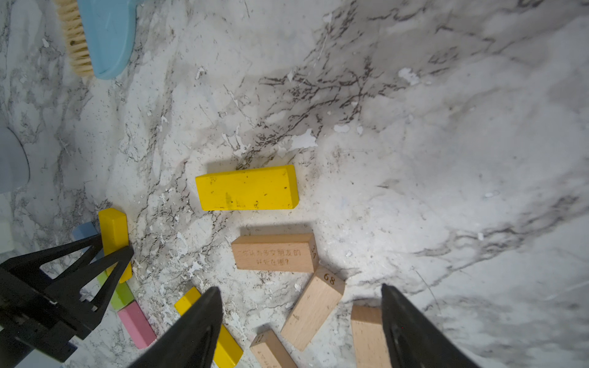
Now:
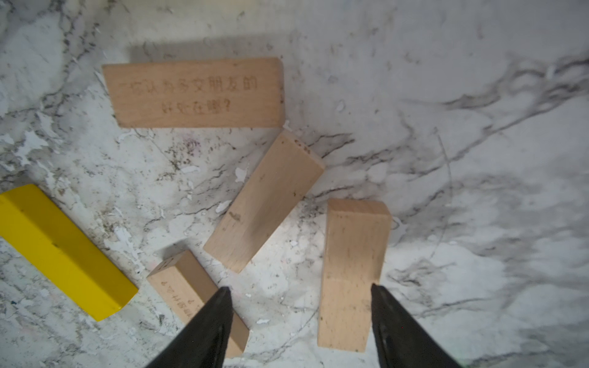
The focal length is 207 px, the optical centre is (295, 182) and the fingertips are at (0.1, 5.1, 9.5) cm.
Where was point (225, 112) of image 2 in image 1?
[286, 265]
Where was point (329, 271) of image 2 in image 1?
[359, 358]
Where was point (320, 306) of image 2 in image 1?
out of view
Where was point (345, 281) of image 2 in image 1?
[371, 366]
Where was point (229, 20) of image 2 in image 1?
[285, 215]
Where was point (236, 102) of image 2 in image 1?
[291, 260]
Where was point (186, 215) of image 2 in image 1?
[269, 308]
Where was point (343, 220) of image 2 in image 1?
[360, 325]
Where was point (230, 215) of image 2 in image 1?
[293, 315]
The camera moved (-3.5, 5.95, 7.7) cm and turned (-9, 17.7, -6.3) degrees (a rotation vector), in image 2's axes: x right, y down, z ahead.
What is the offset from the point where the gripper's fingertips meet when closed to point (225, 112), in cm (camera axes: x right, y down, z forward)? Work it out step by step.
Same point in image 1: (286, 265)
Lens distortion: small, but non-square pixels can throw off triangulation
Depth ≈ 8.7 cm
Right of the camera ≈ -2.9 cm
Down from the camera ≈ -2.7 cm
Offset = (right, down, depth) - fingertips = (-2.9, -2.7, 8.7) - (0.1, 5.1, 9.5) = (-3.0, -7.8, -0.8) cm
Between the fingers? no
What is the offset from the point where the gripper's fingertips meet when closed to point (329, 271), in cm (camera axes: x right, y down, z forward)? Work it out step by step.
Same point in image 1: (359, 358)
Lens distortion: small
Corrected for the turn = (359, 358) rotated by (9, -17.7, 6.3) degrees = (275, 306)
Disparity in x = 275 - 329 = -54 px
Pixels from centre = 275 - 295 = -20 px
Depth = (focal length · move right - pixels from centre · move ahead) / disparity = (207 · (-3.5) - (-20) · 7.7) / (-54) = (-724.5 - (-154)) / (-54) = -570.5 / (-54) = 10.6 cm
Right of the camera ≈ 1.7 cm
Down from the camera ≈ 4.3 cm
Offset = (right, down, depth) - fingertips = (1.7, 4.3, 10.6) - (0.1, 5.1, 9.5) = (1.6, -0.8, 1.1) cm
Between the fingers? maybe
